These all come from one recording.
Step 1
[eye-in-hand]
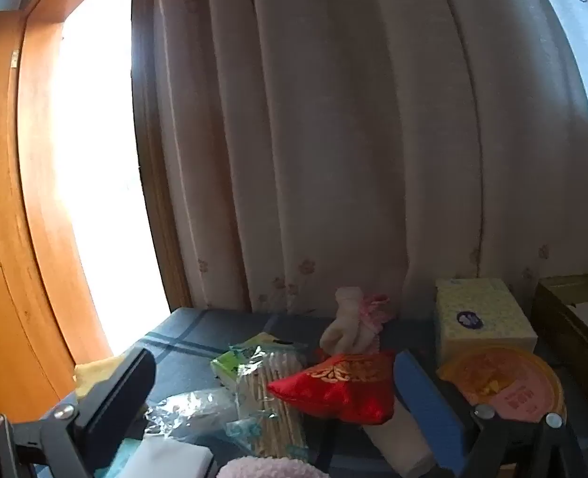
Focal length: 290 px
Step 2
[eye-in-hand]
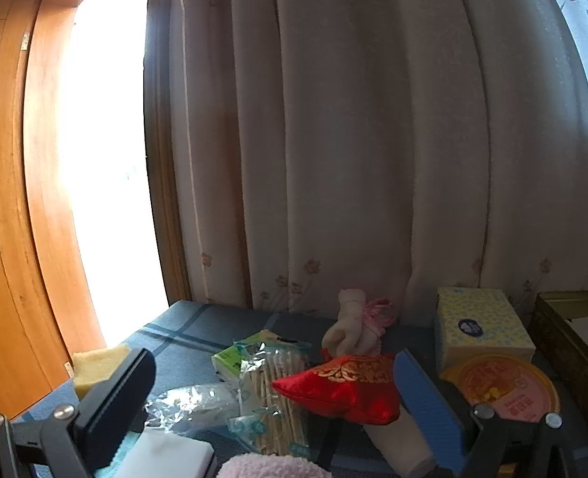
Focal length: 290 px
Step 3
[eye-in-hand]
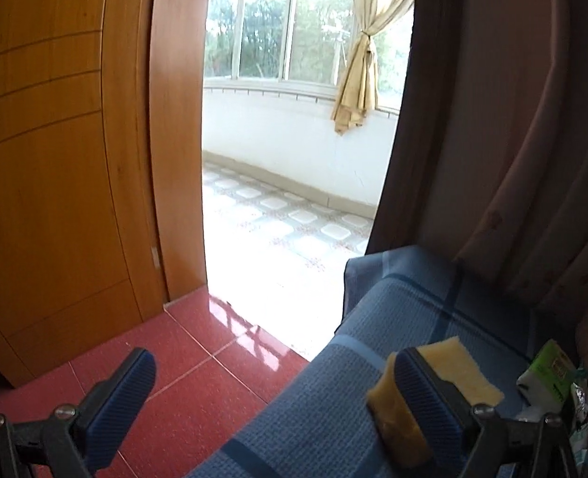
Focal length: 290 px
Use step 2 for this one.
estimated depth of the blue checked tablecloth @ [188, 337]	31.6 cm
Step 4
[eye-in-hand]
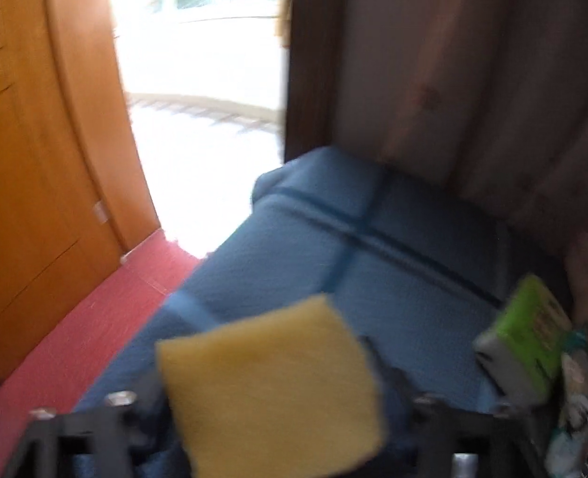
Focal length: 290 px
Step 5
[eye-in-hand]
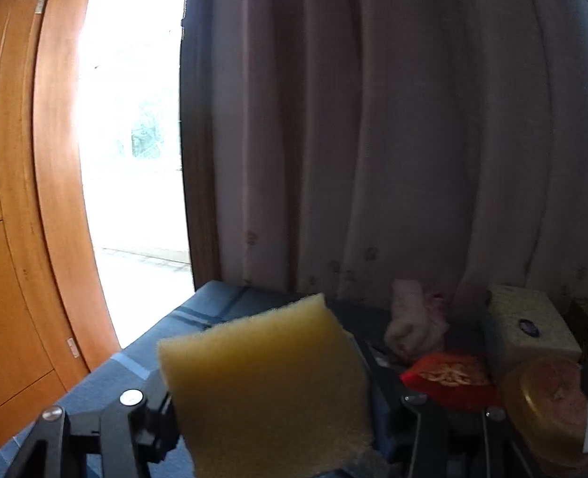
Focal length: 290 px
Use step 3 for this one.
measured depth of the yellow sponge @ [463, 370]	13.0 cm
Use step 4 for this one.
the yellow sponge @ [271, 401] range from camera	7.2 cm
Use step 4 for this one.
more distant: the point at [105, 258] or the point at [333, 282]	The point at [105, 258]
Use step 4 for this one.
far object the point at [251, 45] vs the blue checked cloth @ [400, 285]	The point at [251, 45]
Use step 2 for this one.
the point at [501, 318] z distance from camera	22.1 cm
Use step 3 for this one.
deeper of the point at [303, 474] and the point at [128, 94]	The point at [128, 94]
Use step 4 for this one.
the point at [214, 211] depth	133.3 cm
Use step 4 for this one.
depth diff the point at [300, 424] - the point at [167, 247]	-106.4 cm
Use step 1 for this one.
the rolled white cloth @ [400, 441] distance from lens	13.4 cm
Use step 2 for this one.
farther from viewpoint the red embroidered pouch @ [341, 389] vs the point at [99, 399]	The red embroidered pouch @ [341, 389]
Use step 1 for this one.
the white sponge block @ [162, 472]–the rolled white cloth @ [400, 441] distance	15.0 cm
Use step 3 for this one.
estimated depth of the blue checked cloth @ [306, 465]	11.0 cm
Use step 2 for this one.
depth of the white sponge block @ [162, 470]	11.8 cm
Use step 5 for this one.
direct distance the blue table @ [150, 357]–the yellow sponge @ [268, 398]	21.8 cm
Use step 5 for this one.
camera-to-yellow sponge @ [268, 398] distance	7.2 cm
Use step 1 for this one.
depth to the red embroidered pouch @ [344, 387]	14.6 cm
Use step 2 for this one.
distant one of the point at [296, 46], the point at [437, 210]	The point at [437, 210]
